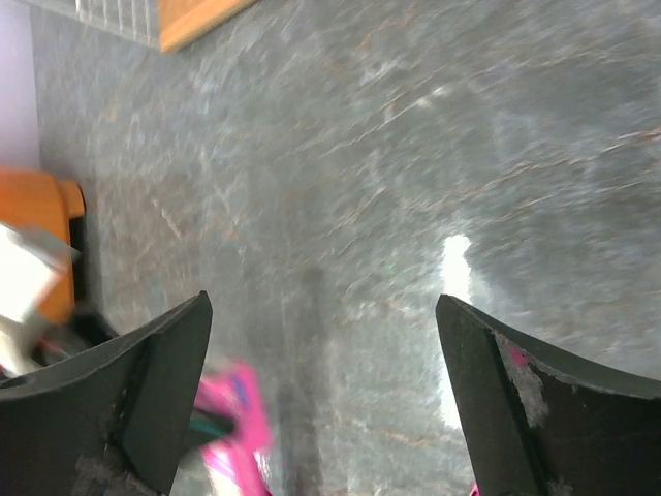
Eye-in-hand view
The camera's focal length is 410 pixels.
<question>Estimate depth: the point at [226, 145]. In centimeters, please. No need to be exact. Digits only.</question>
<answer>35</answer>
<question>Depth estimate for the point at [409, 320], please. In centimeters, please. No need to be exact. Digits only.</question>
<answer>25</answer>
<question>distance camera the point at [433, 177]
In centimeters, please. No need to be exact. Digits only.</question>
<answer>24</answer>
